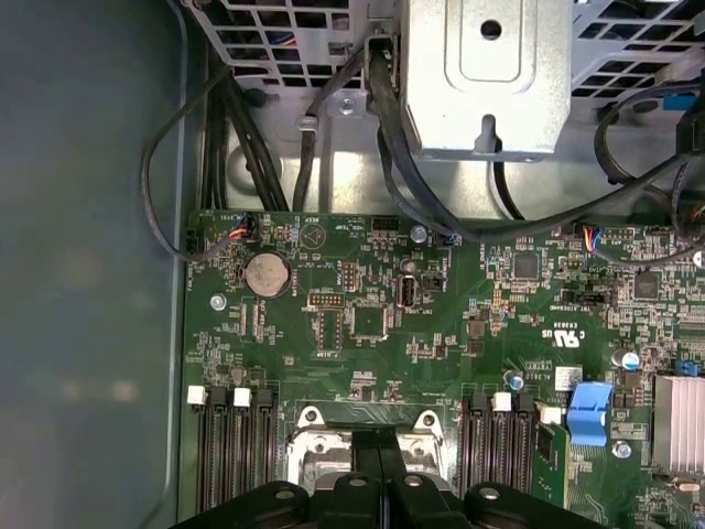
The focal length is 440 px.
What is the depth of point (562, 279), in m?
0.21
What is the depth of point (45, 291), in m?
0.12
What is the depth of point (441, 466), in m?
0.20
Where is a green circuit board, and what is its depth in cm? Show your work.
Location: (336, 314)
Opposite edges: (182, 364), (653, 377)
Span in the image = sqrt((653 - 182)^2 + (377 - 364)^2) = 471 px
True span ≈ 22.5 cm
Depth = focal length * true span / span in the image = 440 * 22.5 / 471 = 21.0 cm
